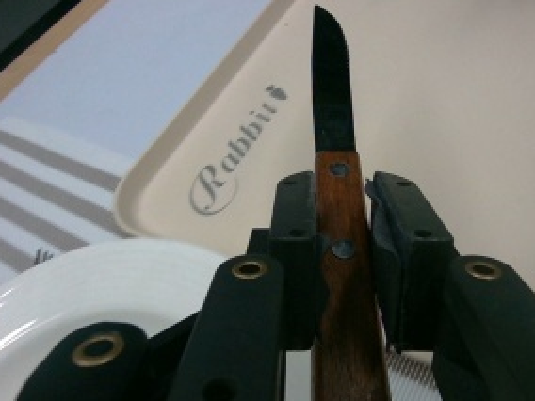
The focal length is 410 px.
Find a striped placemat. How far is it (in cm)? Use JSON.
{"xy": [27, 187], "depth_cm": 28.0}
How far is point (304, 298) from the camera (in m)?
0.08
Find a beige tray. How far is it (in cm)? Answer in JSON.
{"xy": [534, 100], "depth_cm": 21.1}
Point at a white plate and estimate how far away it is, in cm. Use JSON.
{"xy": [134, 281], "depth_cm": 17.4}
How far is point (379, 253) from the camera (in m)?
0.09
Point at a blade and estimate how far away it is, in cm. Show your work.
Location: (334, 134)
Endpoints: (313, 79), (349, 77)
Span in the image = √((349 - 313)² + (79 - 77)²) = 36 px
Actual span ≈ 1.2 cm
Depth = focal length × actual span / span in the image = 410 × 1.2 / 36 = 13.7 cm
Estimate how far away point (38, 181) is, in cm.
28.1
